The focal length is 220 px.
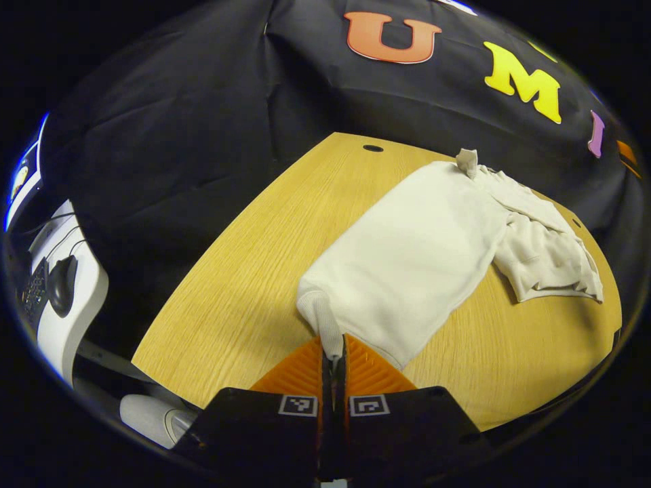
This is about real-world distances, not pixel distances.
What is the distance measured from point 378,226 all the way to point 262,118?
0.625 m

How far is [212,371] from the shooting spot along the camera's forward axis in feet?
0.388

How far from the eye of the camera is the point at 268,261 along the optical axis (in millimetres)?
203

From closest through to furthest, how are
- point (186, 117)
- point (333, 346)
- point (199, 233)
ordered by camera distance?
point (333, 346), point (186, 117), point (199, 233)

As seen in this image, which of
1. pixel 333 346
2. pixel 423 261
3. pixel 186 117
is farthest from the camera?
pixel 186 117

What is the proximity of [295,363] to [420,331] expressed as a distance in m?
0.101

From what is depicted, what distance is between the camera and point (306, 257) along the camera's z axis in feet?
0.686

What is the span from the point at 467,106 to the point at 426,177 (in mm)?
449

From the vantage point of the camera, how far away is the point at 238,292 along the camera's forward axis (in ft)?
0.571

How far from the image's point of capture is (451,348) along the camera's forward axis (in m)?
0.138

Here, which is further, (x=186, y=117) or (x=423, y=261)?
(x=186, y=117)

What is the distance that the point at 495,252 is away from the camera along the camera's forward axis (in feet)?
0.679

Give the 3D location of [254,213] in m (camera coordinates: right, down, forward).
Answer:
(-0.089, -0.043, 0.259)

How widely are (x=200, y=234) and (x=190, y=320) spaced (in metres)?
0.620

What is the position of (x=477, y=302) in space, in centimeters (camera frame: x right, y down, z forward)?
(15.1, 6.6, 17.2)

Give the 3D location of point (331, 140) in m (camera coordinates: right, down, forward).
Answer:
(0.012, -0.311, 0.516)

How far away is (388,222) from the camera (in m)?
0.236

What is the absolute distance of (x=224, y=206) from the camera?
0.684m

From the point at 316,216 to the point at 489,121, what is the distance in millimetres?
681

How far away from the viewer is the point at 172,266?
62.9 centimetres

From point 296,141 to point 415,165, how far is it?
449mm

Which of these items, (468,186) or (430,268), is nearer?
(430,268)

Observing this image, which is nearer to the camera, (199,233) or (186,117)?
(186,117)
